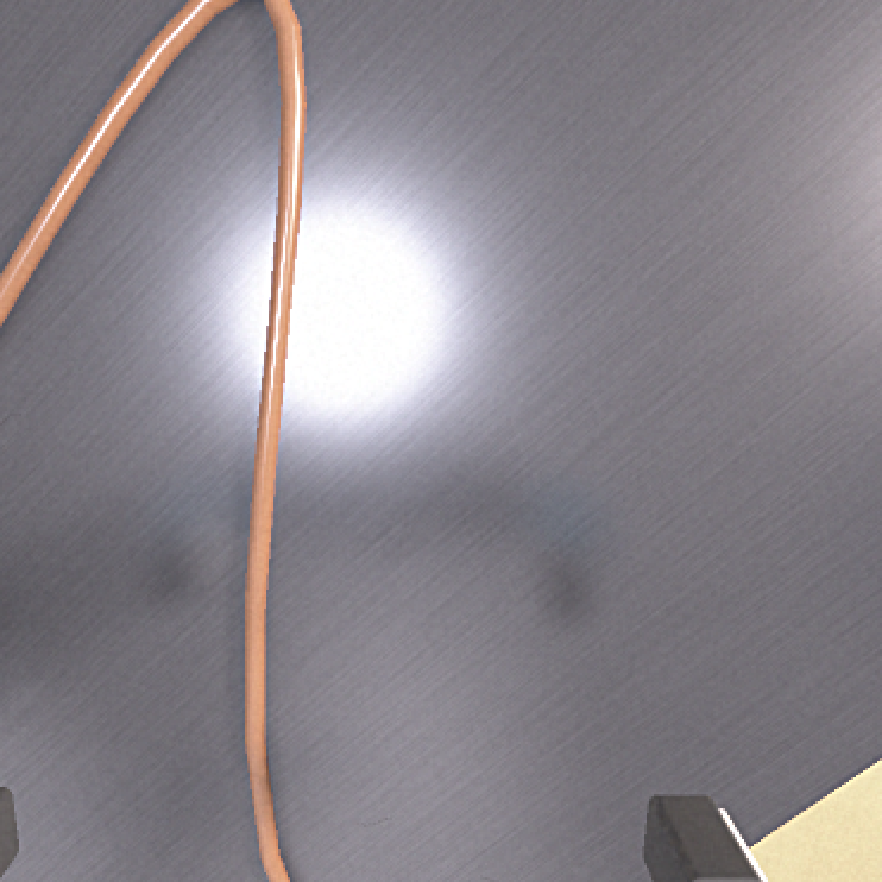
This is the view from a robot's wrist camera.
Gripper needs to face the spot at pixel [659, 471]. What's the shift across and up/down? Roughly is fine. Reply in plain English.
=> For a straight-on approach to the spot at pixel [659, 471], shift the end effector 62 mm to the right and 47 mm up.
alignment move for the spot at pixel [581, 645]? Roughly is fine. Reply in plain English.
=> You point straight at the spot at pixel [581, 645] after moving 49 mm to the right and 9 mm up.
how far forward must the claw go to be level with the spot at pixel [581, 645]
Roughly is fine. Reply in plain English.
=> The forward distance from the fingertips along the tool axis to the spot at pixel [581, 645] is 44 mm.
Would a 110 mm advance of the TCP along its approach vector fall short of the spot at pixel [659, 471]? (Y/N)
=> N
